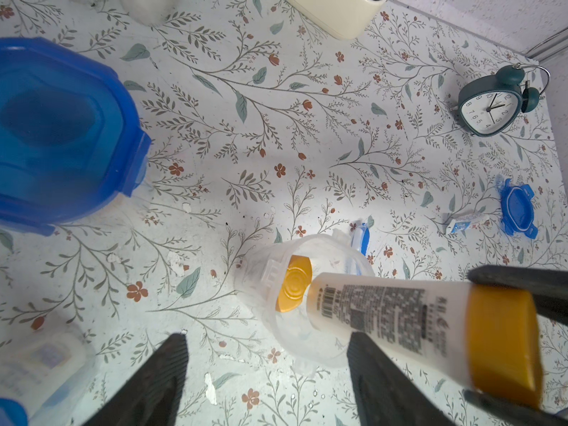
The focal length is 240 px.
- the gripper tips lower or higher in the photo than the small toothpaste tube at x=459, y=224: Lower.
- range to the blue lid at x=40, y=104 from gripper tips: 16.1 cm.
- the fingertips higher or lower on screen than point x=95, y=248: Lower.
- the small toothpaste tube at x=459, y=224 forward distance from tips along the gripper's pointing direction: 26.5 cm.
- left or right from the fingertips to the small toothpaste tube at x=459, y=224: Right.
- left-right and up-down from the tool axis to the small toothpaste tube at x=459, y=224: 29.5 cm right, 9.9 cm down.
